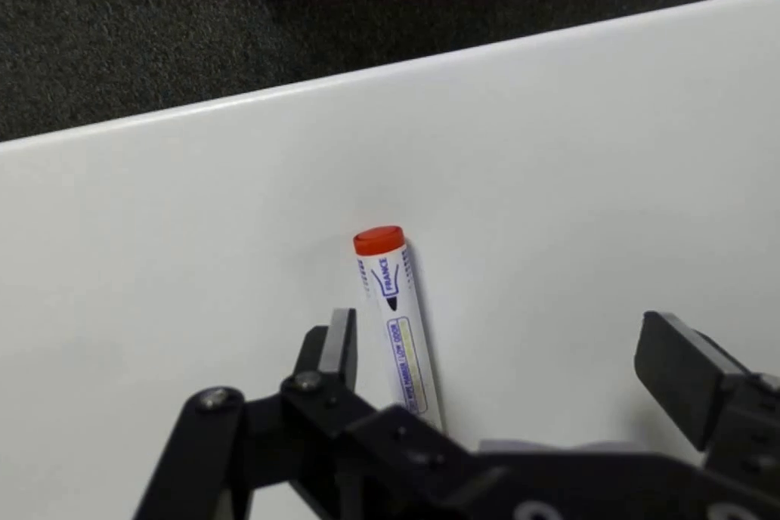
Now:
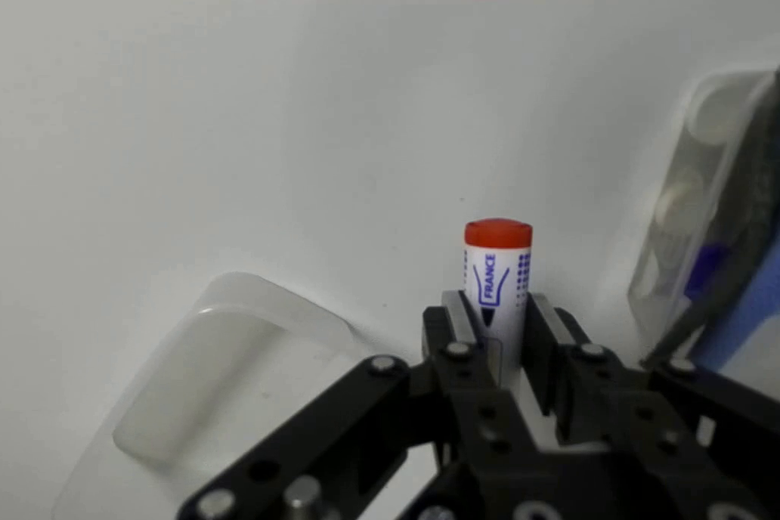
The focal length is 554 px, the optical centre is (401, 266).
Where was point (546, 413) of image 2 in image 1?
on the gripper
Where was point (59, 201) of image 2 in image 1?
[59, 472]
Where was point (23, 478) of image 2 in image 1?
out of view
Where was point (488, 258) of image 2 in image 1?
moved
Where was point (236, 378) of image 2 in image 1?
out of view
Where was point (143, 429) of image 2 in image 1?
out of view
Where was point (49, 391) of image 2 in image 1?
out of view
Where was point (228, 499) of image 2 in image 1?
on the gripper
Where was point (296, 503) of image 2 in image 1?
on the gripper
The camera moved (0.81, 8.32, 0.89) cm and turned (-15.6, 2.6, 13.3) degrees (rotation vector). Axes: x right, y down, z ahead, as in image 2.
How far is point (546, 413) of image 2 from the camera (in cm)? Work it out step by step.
In image 1: it moves with the camera, so can't triangulate
Depth by eye ≈ 14.2 cm
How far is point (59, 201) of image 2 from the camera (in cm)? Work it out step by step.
In image 1: (59, 472)
Lens distortion: small
Without the rotation = (59, 472) rotated by (15.6, -2.6, -13.3) degrees = (89, 387)
Disparity in y = 387 - 201 = 186 px
Pixels from centre = 387 - 266 = 121 px
Depth = (focal length * move down - pixels from centre * move ahead) / disparity = (554 * 8.32 - 121 * 0.89) / 186 = (4609.28 - 107.69) / 186 = 4501.59 / 186 = 24.2 cm
